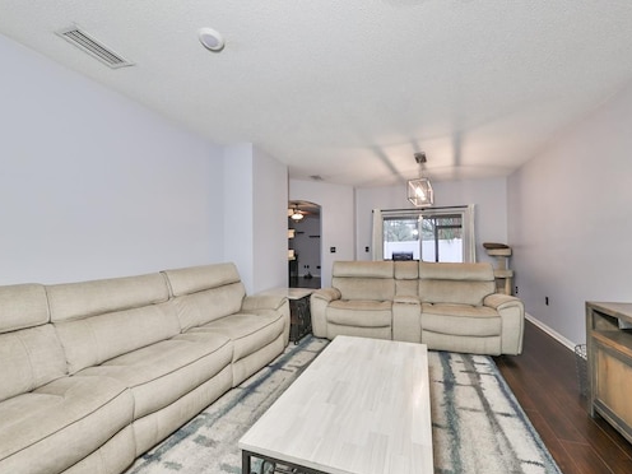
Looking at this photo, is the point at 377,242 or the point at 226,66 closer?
the point at 226,66

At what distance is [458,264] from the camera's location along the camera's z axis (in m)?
3.53

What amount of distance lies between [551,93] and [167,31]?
2919mm

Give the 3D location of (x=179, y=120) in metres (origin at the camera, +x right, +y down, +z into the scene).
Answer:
(-1.41, -1.22, 3.02)

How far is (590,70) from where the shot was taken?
6.35 feet

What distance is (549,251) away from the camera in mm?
3425

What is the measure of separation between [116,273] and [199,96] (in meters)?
1.68

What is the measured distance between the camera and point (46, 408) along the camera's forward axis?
1.28 meters

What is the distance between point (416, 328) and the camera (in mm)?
2994

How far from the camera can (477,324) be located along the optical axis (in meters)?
2.73

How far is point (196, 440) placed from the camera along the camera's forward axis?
1686 mm

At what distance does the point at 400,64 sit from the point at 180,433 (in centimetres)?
283

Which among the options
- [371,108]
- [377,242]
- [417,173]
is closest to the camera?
[371,108]

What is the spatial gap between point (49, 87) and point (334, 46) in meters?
2.01

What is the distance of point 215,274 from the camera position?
9.99 feet

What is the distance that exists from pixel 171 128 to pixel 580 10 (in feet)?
11.0

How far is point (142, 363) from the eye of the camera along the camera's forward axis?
1750 millimetres

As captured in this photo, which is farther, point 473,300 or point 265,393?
point 473,300

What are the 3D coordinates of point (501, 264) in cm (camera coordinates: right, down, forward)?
(352, 52, 504)

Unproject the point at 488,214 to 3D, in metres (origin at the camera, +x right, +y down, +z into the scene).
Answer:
(3.57, -0.45, 5.53)

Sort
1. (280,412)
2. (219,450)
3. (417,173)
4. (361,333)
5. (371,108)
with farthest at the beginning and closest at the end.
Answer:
(417,173), (361,333), (371,108), (219,450), (280,412)

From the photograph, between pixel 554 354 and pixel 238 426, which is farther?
pixel 554 354

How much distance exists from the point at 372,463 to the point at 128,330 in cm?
188
